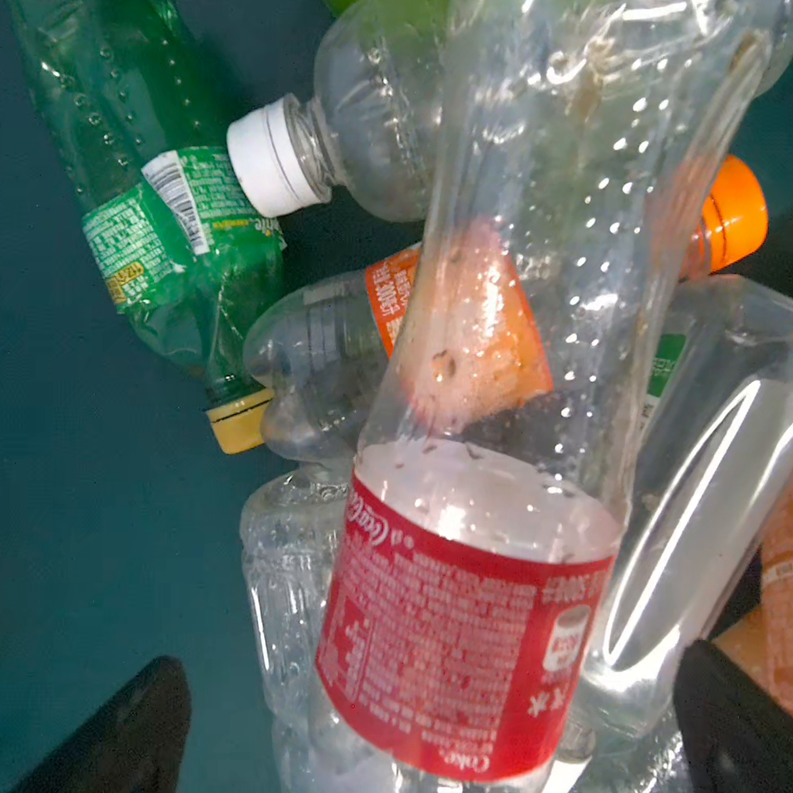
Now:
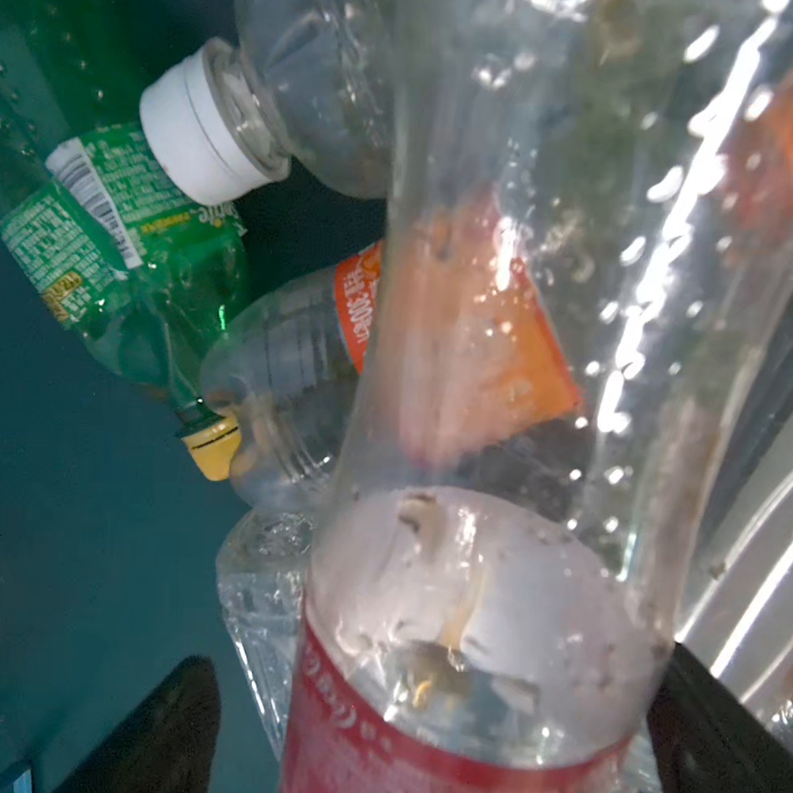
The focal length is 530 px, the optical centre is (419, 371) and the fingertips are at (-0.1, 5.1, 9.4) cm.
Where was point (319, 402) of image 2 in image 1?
[339, 374]
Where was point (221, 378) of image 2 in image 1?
[264, 346]
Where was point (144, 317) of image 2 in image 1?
[196, 301]
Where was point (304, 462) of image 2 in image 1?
[326, 421]
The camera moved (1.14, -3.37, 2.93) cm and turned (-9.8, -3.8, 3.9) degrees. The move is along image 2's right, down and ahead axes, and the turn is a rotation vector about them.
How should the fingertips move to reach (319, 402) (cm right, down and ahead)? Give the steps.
In image 1: (339, 374)
Lens distortion: small
Without the rotation = (339, 374) rotated by (9.8, 3.8, -3.9) degrees = (371, 287)
Parallax in y = 287 − 402 = -115 px
Pixels from centre = 287 − 371 = -84 px
Depth = (focal length × move down − pixels from centre × move ahead) / parallax = (530 × (-3.37) − (-84) × 2.93) / (-115) = (-1786.1 − (-246.12)) / (-115) = -1539.98 / (-115) = 13.4 cm
Right of the camera = (x − centre x) × depth / focal length = (319 − 419) × 13.4 / 530 = -2.5 cm
Down from the camera = (y − centre y) × depth / focal length = (402 − 371) × 13.4 / 530 = 0.8 cm
Offset = (right, down, depth) − fingertips = (-2.5, 0.8, 13.4) − (-0.1, 5.1, 9.4) = (-2.4, -4.3, 4.0) cm
Is that point where the fingertips would close? no
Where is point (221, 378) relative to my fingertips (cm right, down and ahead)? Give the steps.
In image 1: (264, 346)
Lens distortion: small
Without the rotation = (264, 346) rotated by (9.8, 3.8, -3.9) degrees = (294, 264)
Parallax in y = 264 − 378 = -114 px
Pixels from centre = 264 − 371 = -107 px
Depth = (focal length × move down − pixels from centre × move ahead) / parallax = (530 × (-3.37) − (-107) × 2.93) / (-114) = (-1786.1 − (-313.51)) / (-114) = -1472.59 / (-114) = 12.9 cm
Right of the camera = (x − centre x) × depth / focal length = (221 − 419) × 12.9 / 530 = -4.8 cm
Down from the camera = (y − centre y) × depth / focal length = (378 − 371) × 12.9 / 530 = 0.2 cm
Offset = (right, down, depth) − fingertips = (-4.8, 0.2, 12.9) − (-0.1, 5.1, 9.4) = (-4.7, -4.9, 3.5) cm
Is that point where the fingertips would close? no
